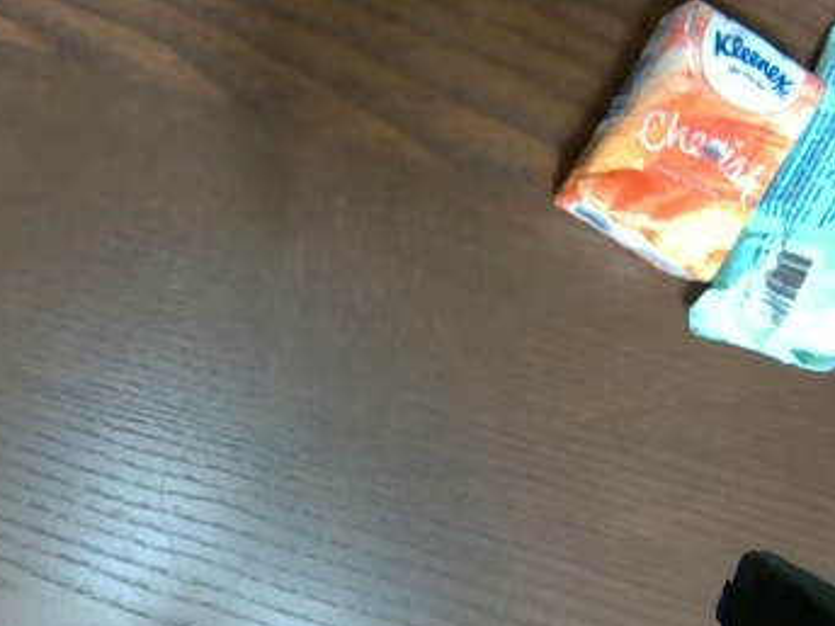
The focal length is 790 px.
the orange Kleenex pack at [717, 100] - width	5 centimetres
